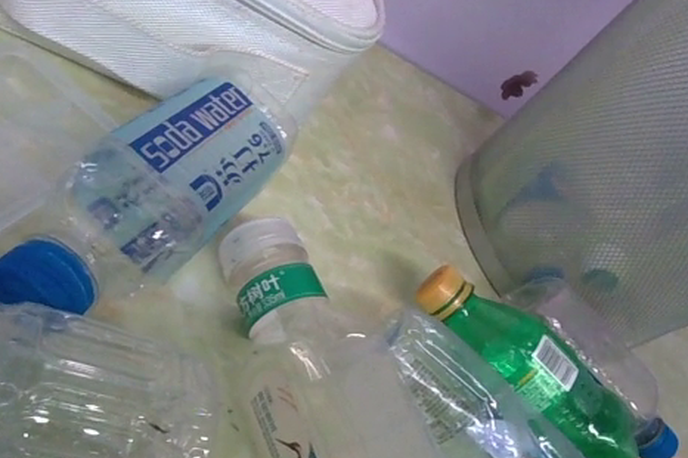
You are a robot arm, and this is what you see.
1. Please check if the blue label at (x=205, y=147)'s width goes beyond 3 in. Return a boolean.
False
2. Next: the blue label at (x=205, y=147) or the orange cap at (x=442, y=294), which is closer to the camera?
The blue label
